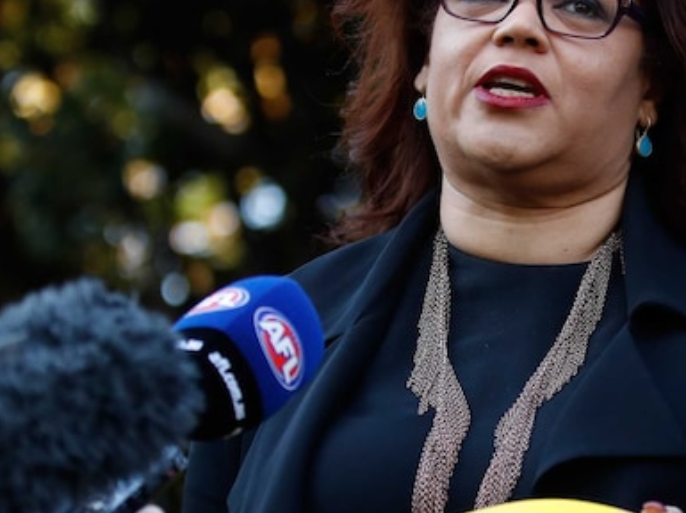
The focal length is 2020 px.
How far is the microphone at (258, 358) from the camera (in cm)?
260.4
